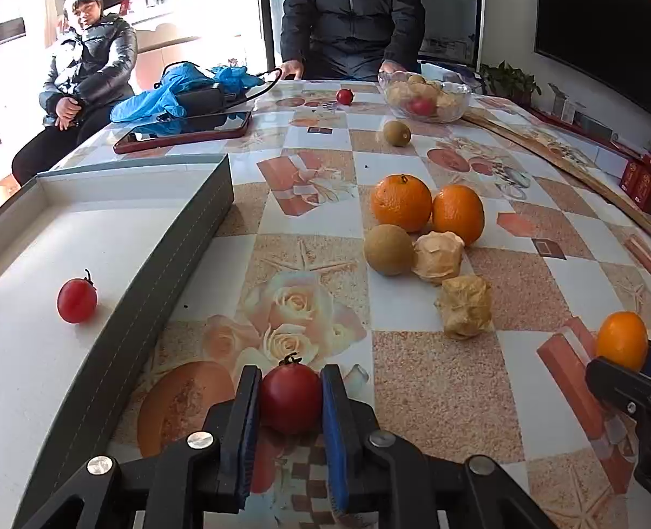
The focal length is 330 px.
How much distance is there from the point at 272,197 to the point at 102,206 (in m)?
0.143

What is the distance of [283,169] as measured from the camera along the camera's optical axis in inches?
10.30

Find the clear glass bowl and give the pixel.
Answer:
(454, 106)

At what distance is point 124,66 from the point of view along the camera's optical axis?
40.91 inches

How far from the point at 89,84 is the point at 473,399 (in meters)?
1.519

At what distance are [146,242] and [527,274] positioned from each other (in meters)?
0.237

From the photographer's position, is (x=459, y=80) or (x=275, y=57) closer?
(x=275, y=57)

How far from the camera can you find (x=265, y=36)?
3.995 feet

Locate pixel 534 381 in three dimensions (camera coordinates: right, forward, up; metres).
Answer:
(0.099, 0.126, -0.051)

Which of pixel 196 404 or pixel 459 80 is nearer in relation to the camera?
pixel 196 404

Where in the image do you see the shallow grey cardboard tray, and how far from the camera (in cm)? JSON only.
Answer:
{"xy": [189, 249], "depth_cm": 16.2}

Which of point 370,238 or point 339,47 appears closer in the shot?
point 370,238

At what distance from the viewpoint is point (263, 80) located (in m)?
0.447

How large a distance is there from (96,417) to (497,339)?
175mm

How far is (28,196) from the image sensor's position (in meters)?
0.209

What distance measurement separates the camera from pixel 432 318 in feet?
0.501

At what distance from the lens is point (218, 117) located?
1.191 ft

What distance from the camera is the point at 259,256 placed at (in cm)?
18.1

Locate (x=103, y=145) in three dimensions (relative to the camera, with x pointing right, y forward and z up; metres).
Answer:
(-0.281, 0.344, 0.164)
